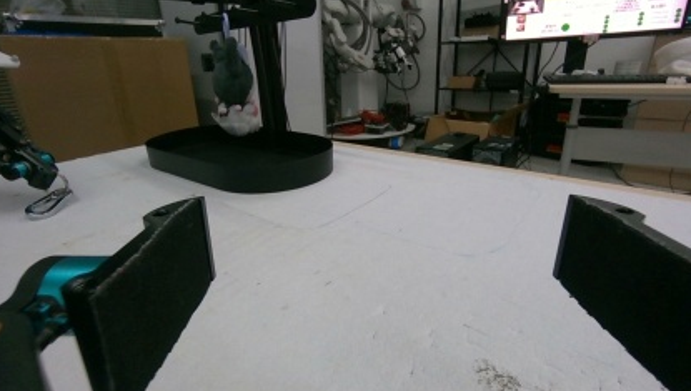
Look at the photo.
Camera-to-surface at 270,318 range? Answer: 19.9 cm
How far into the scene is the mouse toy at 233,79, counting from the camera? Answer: 47.8 cm
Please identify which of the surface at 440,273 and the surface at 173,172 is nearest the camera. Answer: The surface at 440,273
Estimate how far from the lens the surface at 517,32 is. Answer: 151.2 cm
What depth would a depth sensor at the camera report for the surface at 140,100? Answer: 186.6 cm
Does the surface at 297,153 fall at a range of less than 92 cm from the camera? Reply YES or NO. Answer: YES
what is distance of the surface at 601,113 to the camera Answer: 228.1 cm
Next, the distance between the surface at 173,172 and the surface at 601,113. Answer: 264.1 cm
